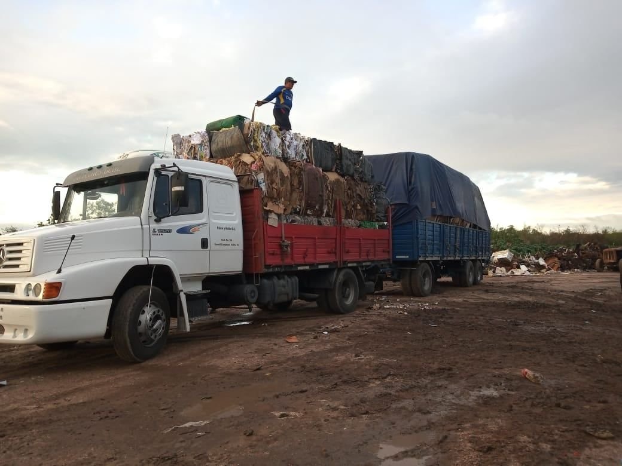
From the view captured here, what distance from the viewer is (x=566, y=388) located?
16.1 feet

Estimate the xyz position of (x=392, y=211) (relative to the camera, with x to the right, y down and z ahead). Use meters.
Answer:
(2.33, -0.61, 13.76)

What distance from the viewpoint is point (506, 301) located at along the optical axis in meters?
12.8

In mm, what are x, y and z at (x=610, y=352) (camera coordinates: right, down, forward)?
(4118, 1641, 6629)

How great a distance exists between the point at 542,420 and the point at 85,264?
16.7ft

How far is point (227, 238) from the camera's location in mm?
7766

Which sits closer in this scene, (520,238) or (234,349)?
(234,349)

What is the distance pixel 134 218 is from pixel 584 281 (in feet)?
68.1

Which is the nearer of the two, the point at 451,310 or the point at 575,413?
the point at 575,413

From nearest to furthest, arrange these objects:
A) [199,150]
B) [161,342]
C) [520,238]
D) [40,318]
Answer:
[40,318] < [161,342] < [199,150] < [520,238]

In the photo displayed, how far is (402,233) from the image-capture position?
1366cm

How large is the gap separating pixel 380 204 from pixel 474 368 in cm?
673

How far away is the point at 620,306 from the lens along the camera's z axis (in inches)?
477

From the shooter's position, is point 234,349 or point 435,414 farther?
point 234,349

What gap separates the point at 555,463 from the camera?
3.18 m

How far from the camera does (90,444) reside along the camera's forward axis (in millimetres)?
3717

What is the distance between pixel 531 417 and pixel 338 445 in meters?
1.73

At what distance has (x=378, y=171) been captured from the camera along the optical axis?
1431 centimetres

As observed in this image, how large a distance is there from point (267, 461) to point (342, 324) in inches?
225

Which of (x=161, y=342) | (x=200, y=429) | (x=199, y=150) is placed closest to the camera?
(x=200, y=429)

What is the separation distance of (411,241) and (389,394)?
29.8 ft

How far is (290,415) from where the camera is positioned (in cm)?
420

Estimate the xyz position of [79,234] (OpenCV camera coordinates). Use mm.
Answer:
(-2811, 18, 5859)
